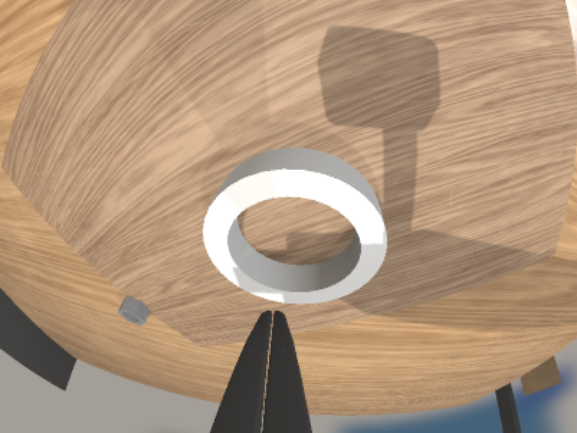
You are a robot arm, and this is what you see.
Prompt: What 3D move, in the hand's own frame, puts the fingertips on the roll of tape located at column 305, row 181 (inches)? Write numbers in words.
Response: one inch right, two inches up, one inch forward

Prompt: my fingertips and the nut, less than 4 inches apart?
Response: no

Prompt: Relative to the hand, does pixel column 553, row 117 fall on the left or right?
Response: right

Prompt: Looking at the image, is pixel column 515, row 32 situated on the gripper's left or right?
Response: right

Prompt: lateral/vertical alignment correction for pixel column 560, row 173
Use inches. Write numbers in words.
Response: seven inches right, three inches up

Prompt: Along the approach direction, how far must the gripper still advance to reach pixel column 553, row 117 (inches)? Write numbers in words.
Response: one inch

